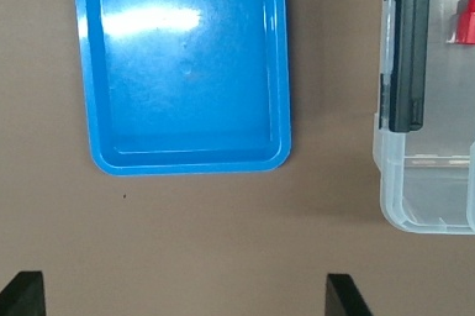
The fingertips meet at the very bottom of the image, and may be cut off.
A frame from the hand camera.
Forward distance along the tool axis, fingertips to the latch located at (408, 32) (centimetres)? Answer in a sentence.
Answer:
Projected onto the approach axis, the distance from the fingertips to the latch located at (408, 32) comes to 28.6 cm.
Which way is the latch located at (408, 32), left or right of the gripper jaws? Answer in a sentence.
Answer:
To bring the tool in line with the latch located at (408, 32), nudge it right.
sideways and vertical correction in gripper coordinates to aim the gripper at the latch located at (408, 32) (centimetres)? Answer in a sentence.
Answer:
The in-plane displacement from the gripper axis to the latch located at (408, 32) amounts to 18.9 cm right and 11.9 cm up.
